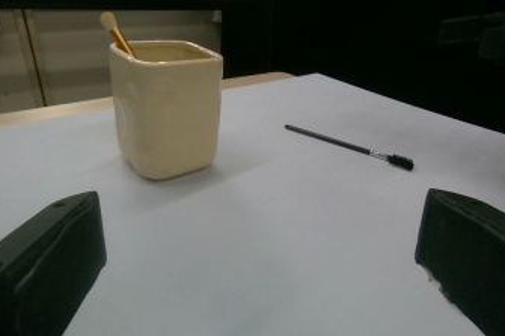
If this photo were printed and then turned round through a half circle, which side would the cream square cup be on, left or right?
right
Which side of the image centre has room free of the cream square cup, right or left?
right
